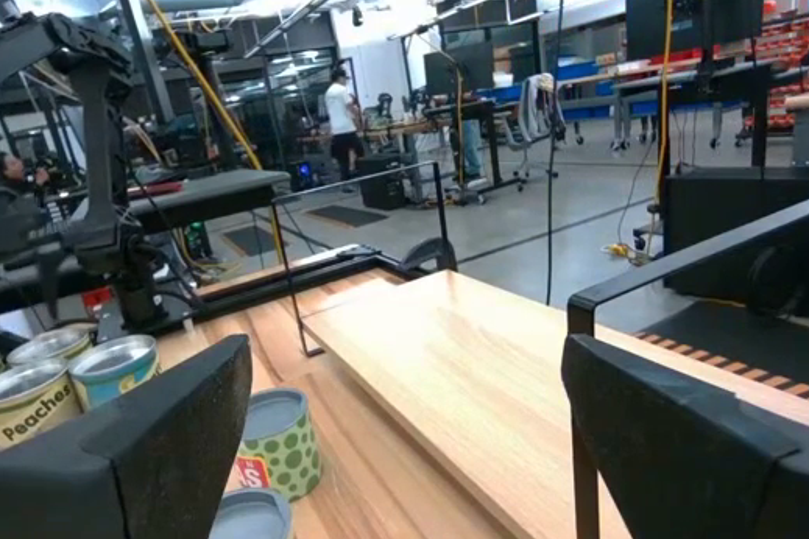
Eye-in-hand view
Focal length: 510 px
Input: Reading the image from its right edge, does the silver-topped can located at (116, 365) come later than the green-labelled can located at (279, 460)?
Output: Yes.
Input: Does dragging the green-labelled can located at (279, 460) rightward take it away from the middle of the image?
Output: No.
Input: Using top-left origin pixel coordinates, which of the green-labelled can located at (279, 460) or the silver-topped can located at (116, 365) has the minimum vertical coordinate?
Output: The silver-topped can.
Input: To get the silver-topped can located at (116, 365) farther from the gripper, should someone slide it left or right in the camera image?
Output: Left.
